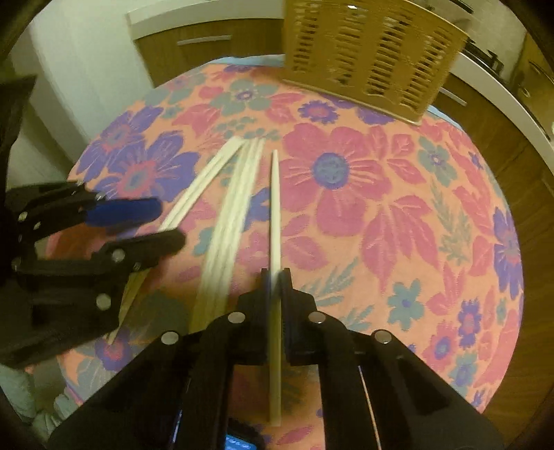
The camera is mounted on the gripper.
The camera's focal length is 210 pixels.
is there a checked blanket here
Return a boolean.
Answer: false
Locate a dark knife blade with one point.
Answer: no dark knife blade in view
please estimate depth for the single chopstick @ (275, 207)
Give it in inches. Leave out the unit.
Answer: 5.8
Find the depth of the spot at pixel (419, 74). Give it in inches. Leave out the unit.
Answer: 5.5
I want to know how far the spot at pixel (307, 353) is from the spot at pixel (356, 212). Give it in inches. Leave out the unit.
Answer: 4.4
